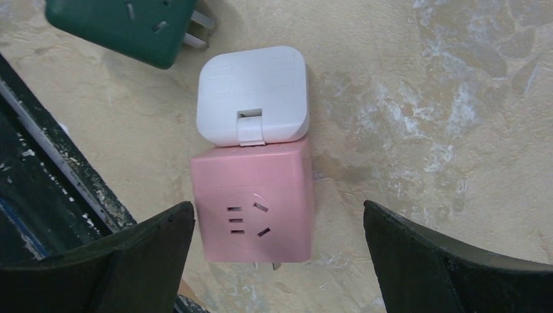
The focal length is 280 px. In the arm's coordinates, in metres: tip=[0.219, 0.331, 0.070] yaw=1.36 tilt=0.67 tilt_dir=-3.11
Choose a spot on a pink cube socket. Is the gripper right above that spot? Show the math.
Pink cube socket: pixel (252, 180)
Where the gripper would land: (278, 210)
Error right in the picture ≈ -0.011 m
Error up in the picture ≈ 0.017 m
Picture right, in the arm's axes = (cos(yaw), sin(yaw)) = (cos(1.36), sin(1.36)) = (0.209, 0.978)
Picture up, in the arm's axes = (-sin(yaw), cos(yaw)) = (-0.978, 0.209)
Move = error right · picture right + error up · picture up = -0.011 · (0.209, 0.978) + 0.017 · (-0.978, 0.209) = (-0.019, -0.007) m
Goal = tip + move = (0.219, 0.331) + (-0.019, -0.007) = (0.200, 0.324) m
Length of the move = √((-0.019)² + (-0.007)²) = 0.02025 m
Lined up (within 0.02 m)? 0.02025 ≥ 0.02, so no
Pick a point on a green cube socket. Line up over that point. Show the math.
Green cube socket: pixel (139, 27)
Where the gripper would land: (278, 210)
Error right in the picture ≈ -0.068 m
Error up in the picture ≈ 0.092 m
Picture right, in the arm's axes = (cos(yaw), sin(yaw)) = (cos(1.36), sin(1.36)) = (0.209, 0.978)
Picture up, in the arm's axes = (-sin(yaw), cos(yaw)) = (-0.978, 0.209)
Move = error right · picture right + error up · picture up = -0.068 · (0.209, 0.978) + 0.092 · (-0.978, 0.209) = (-0.104, -0.047) m
Goal = tip + move = (0.219, 0.331) + (-0.104, -0.047) = (0.115, 0.284) m
Length of the move = √((-0.104)² + (-0.047)²) = 0.114 m
Lined up to begin with (within 0.02 m)? 0.114 ≥ 0.02, so no
